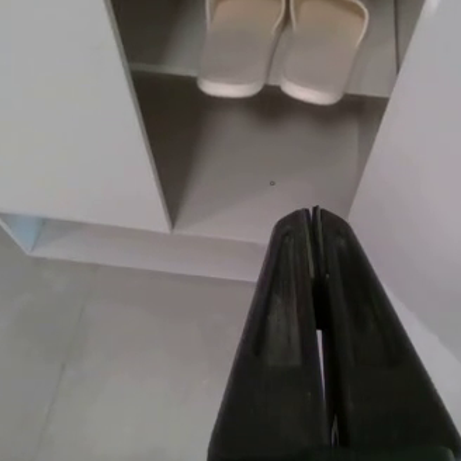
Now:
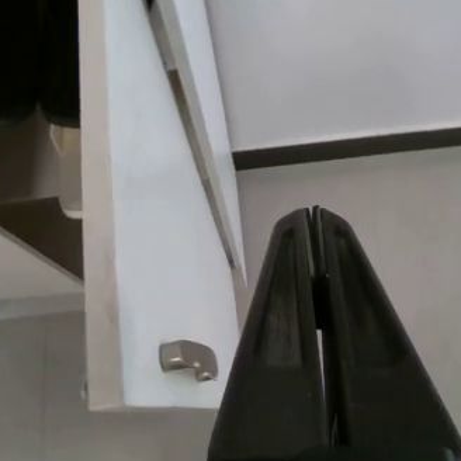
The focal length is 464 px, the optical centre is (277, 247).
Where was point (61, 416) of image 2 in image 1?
[78, 382]
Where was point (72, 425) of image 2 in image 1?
[89, 395]
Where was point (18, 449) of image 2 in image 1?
[16, 409]
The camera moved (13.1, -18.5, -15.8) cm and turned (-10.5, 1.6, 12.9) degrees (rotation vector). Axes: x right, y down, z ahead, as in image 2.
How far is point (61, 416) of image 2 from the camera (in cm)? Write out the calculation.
Match in image 1: (78, 382)
Lens distortion: small
With the camera's turn undone = (78, 382) rotated by (10.5, -1.6, -12.9) degrees = (96, 336)
Disparity in y = 336 - 416 = -80 px
Pixels from centre = 336 - 247 = 89 px
Depth = (focal length · move down - pixels from centre · move ahead) / disparity = (464 · (-18.5) - 89 · (-15.8)) / (-80) = (-8584 - (-1406.2)) / (-80) = -7177.8 / (-80) = 89.7 cm
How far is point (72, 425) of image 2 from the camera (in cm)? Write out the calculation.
Match in image 1: (89, 395)
Lens distortion: small
With the camera's turn undone = (89, 395) rotated by (10.5, -1.6, -12.9) degrees = (110, 345)
Disparity in y = 345 - 425 = -80 px
Pixels from centre = 345 - 247 = 98 px
Depth = (focal length · move down - pixels from centre · move ahead) / disparity = (464 · (-18.5) - 98 · (-15.8)) / (-80) = (-8584 - (-1548.4)) / (-80) = -7035.6 / (-80) = 87.9 cm
